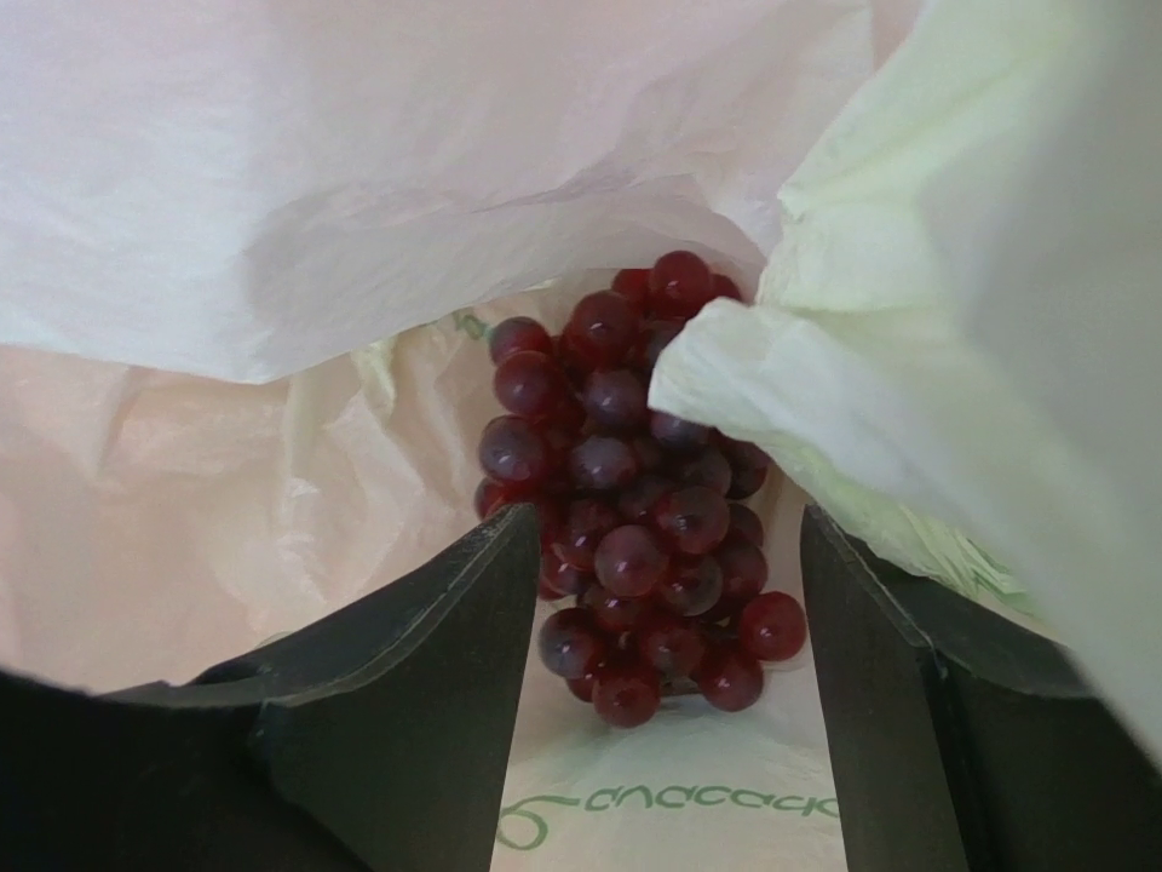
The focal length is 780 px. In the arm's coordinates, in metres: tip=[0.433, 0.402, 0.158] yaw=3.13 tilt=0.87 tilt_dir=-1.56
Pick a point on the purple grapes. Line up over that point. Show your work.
Purple grapes: at (625, 491)
Spot straight below the gripper: (678, 493)
Gap right in the image ≈ -0.015 m
Gap up in the image ≈ 0.000 m
Image right, in the arm's axes = (cos(yaw), sin(yaw)) = (cos(3.13), sin(3.13)) = (-1.000, 0.012)
Image up, in the arm's axes = (-sin(yaw), cos(yaw)) = (-0.012, -1.000)
Move = gap right × image right + gap up × image up = -0.015 × (-1.000, 0.012) + 0.000 × (-0.012, -1.000) = (0.015, 0.000) m
Target = tip + move = (0.433, 0.402) + (0.015, 0.000) = (0.448, 0.402) m
Distance to move = √(0.015² + 0.000²) = 0.015 m
Lined up before the move (within 0.02 m)? 0.015 < 0.02, so yes
